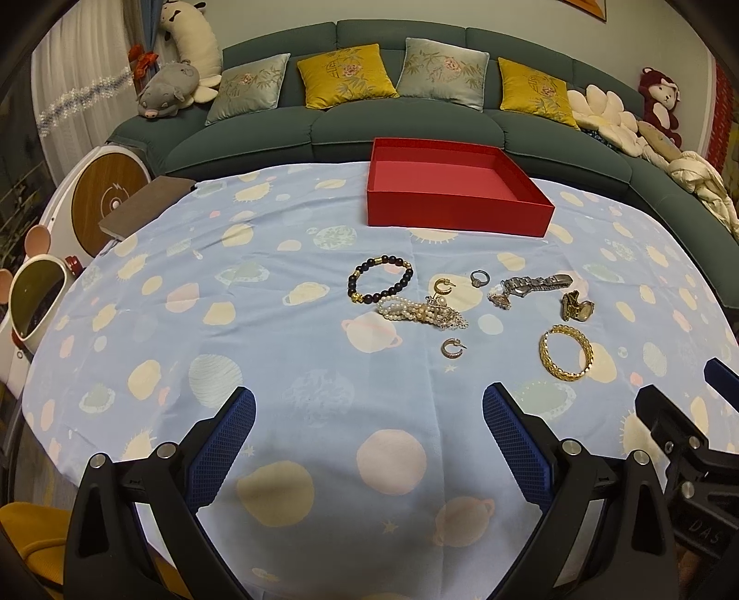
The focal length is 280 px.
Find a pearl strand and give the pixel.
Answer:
(422, 315)

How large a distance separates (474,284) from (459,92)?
4.078ft

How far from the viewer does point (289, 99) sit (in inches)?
44.04

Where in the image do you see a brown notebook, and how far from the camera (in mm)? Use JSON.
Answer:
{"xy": [145, 205], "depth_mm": 428}

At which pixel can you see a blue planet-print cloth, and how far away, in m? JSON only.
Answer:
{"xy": [231, 300], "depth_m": 0.268}

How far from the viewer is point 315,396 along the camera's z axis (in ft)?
0.67

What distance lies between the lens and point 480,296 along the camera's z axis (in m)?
0.27

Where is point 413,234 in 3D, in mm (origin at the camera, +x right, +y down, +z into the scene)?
(50, -89, 327)

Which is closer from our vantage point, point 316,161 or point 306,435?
point 306,435

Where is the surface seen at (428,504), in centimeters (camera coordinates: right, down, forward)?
(3.7, 12.3, 14.9)

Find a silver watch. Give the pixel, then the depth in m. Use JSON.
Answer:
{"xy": [531, 285], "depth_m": 0.269}

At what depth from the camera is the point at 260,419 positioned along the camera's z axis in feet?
0.62

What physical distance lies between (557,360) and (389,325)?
0.16 m

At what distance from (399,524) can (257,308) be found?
0.22 m

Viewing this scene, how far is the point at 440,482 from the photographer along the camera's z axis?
0.521ft

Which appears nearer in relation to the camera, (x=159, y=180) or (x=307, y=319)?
(x=307, y=319)

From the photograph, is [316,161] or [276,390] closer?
[276,390]

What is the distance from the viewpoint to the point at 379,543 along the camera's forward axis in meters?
0.13

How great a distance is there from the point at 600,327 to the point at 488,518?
8.77 inches

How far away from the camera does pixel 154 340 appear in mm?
237

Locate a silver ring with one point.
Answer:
(480, 278)

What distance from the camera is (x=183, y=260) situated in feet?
1.06

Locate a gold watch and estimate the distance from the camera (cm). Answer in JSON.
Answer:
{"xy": [577, 309], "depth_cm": 23.9}
